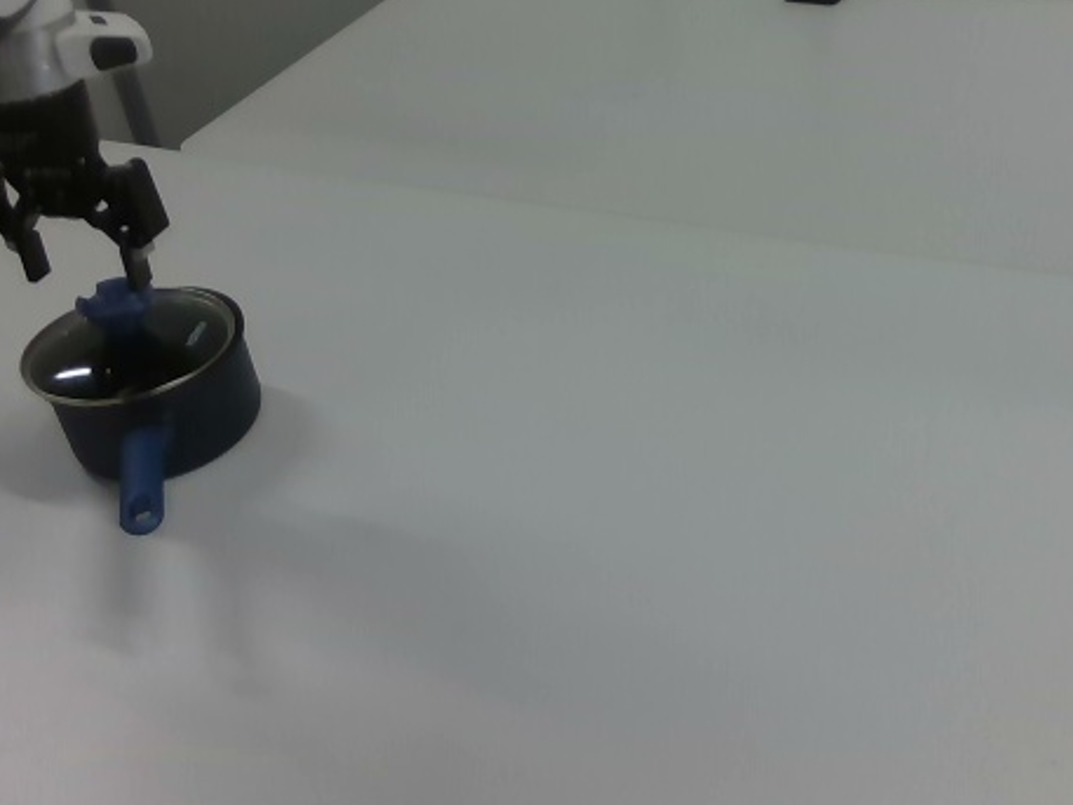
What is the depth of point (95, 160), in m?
1.068
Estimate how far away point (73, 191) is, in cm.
107.1
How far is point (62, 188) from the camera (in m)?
1.065
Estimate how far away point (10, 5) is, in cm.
92.3
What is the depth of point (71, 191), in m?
1.070
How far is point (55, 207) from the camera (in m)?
1.088
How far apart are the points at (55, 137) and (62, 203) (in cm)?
5.9
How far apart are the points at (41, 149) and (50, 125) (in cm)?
1.9
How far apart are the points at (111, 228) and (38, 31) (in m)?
0.161
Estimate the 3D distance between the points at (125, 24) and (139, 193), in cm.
12.5
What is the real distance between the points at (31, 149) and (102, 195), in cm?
7.1
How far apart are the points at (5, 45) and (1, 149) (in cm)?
8.8
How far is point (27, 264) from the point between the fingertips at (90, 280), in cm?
5.0
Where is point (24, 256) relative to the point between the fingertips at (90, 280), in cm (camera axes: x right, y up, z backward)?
-4.9, 1.8, 0.9
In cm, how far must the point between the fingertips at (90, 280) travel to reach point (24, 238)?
5.9
